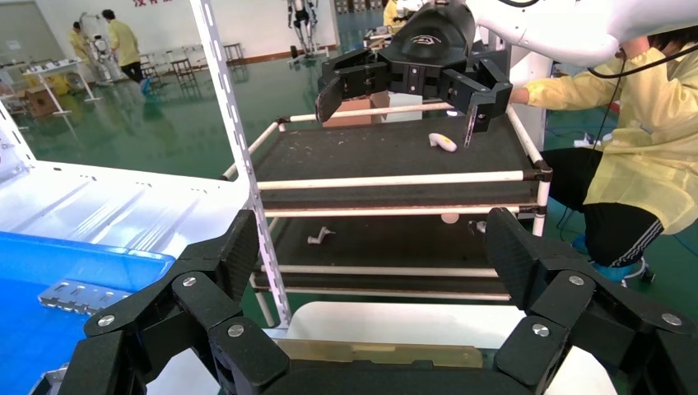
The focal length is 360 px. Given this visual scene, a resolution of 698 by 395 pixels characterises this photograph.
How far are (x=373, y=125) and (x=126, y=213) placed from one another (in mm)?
1206

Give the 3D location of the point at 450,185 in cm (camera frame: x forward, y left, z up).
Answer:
(125.6, -35.3, 5.7)

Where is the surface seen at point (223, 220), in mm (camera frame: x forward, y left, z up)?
(617, 218, -31)

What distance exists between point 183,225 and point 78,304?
197 mm

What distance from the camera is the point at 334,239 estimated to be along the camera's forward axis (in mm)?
1625

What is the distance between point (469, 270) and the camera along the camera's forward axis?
1.375 metres

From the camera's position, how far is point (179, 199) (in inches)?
26.46

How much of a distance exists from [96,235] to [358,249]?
1087mm

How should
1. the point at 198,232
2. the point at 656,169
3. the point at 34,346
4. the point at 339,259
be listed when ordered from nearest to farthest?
the point at 34,346 < the point at 198,232 < the point at 656,169 < the point at 339,259

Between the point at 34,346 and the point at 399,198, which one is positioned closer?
the point at 34,346

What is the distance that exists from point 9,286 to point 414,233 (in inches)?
53.36

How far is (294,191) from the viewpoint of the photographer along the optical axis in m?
1.279

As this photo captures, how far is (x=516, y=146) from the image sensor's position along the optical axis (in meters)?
1.398

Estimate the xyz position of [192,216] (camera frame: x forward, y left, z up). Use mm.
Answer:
(631, 279, -25)

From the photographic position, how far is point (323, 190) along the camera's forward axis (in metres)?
1.261

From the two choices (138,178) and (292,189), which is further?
(292,189)

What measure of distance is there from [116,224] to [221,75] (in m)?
0.322

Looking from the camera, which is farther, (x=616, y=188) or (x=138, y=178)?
(x=616, y=188)

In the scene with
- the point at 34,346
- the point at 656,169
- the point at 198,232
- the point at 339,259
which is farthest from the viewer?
the point at 339,259

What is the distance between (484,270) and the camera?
4.489ft

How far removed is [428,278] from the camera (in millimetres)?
1415

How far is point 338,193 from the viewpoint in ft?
4.078

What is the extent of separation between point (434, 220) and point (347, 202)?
24.13 inches
